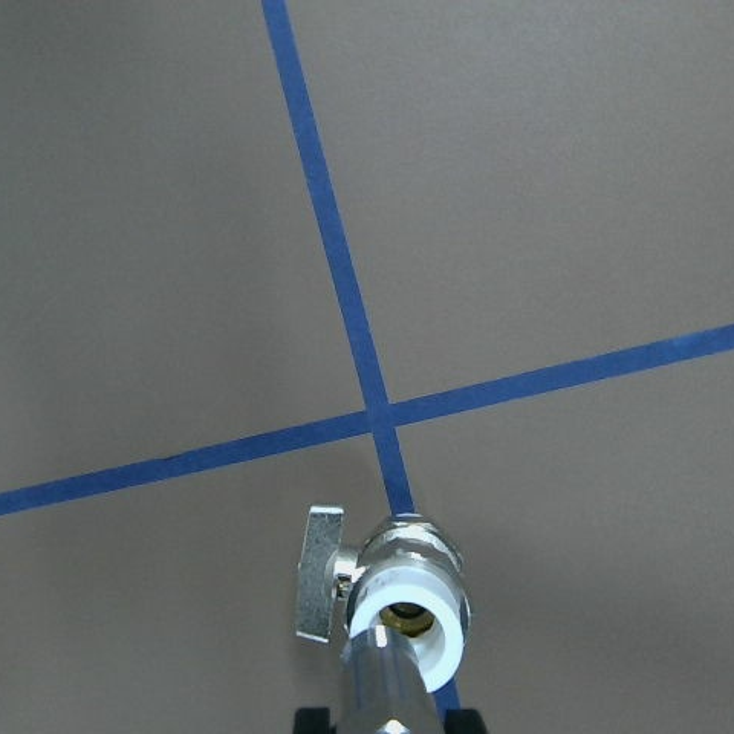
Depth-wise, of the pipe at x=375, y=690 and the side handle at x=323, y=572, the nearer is the pipe.
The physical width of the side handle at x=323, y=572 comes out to 0.015 m.
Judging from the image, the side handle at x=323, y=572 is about 0.049 m long.
